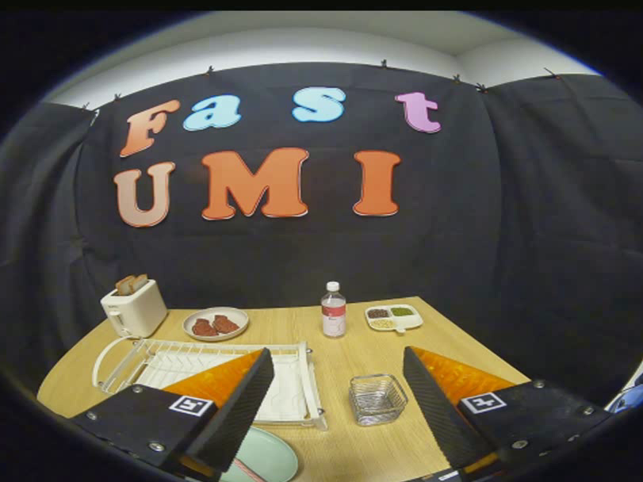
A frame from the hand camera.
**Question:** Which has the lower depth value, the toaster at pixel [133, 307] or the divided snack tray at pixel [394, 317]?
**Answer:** The toaster.

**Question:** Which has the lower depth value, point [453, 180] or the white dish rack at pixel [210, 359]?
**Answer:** The white dish rack at pixel [210, 359].

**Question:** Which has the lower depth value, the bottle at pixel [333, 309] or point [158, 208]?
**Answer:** The bottle at pixel [333, 309].

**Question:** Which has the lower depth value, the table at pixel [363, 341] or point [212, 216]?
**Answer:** The table at pixel [363, 341].

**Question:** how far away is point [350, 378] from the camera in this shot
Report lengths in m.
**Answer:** Roughly 0.461 m.

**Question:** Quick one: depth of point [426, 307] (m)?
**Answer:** Roughly 0.799 m.

